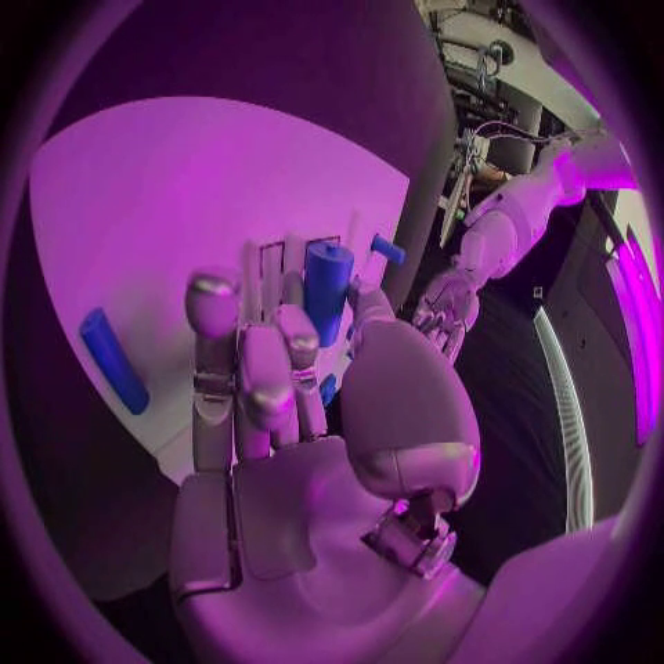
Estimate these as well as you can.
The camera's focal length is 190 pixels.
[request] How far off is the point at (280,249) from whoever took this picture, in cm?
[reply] It's about 12.1 cm away.
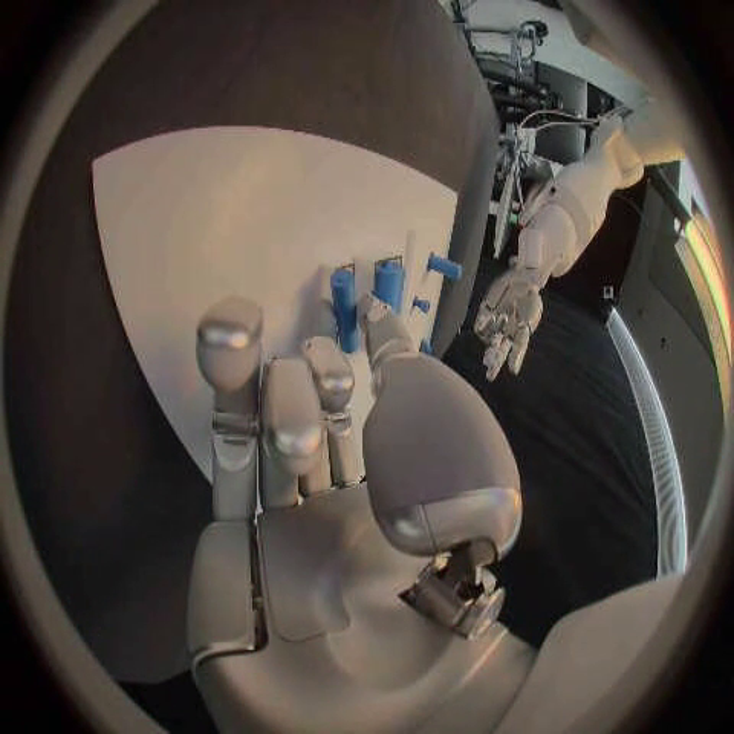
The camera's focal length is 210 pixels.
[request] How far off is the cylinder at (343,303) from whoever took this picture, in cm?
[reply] It's about 13.5 cm away.
